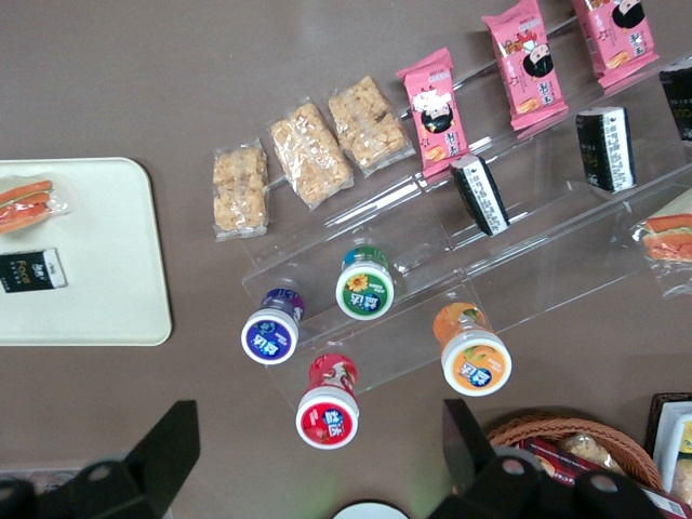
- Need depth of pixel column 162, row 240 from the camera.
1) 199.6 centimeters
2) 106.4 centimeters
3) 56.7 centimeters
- 3
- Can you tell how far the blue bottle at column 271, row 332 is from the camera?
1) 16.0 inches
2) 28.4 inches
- 1
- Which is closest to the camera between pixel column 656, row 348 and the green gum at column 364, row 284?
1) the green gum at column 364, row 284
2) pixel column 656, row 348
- 1
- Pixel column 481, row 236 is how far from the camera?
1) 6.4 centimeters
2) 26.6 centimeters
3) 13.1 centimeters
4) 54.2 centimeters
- 4
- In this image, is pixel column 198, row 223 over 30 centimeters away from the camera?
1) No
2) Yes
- 2
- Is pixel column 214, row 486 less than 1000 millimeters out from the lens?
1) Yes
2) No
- 1
